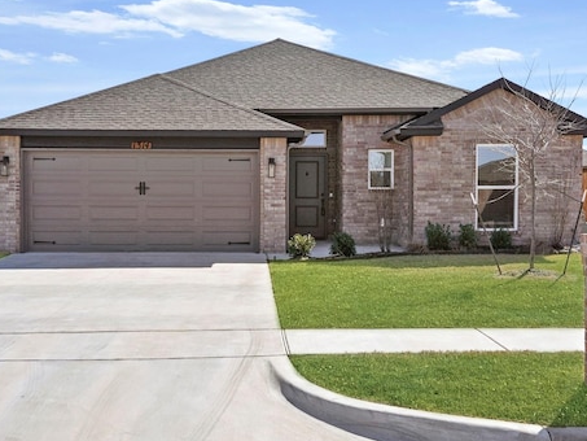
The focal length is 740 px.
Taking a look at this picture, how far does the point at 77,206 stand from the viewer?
16782 mm

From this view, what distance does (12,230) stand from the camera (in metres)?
16.6

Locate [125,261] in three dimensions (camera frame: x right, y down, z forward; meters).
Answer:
(-3.42, 0.83, 15.14)

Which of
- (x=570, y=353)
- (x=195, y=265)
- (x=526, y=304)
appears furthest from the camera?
(x=195, y=265)

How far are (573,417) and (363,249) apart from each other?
495 inches

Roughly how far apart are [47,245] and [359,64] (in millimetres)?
10783

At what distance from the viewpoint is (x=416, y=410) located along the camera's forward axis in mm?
5372

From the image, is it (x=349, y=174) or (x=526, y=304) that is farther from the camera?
(x=349, y=174)

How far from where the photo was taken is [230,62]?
22872 millimetres

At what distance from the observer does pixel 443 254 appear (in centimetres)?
1583

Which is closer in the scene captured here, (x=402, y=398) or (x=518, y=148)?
(x=402, y=398)

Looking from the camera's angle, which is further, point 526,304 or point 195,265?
point 195,265

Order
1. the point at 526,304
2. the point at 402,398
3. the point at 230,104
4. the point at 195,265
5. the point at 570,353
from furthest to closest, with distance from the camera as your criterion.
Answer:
1. the point at 230,104
2. the point at 195,265
3. the point at 526,304
4. the point at 570,353
5. the point at 402,398

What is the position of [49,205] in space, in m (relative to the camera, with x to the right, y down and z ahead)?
(-5.47, -0.34, 16.80)

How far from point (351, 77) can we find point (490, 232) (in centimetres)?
688

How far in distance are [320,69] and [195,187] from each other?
7079mm

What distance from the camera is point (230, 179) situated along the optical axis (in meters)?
16.8

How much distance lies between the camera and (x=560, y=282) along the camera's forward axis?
11408mm

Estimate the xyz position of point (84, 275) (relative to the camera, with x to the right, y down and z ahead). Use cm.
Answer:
(-365, 96, 1307)

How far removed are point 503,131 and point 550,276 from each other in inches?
208

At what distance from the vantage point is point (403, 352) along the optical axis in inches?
280

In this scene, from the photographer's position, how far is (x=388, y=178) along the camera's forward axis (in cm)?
1909

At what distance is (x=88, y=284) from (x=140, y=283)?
2.65ft
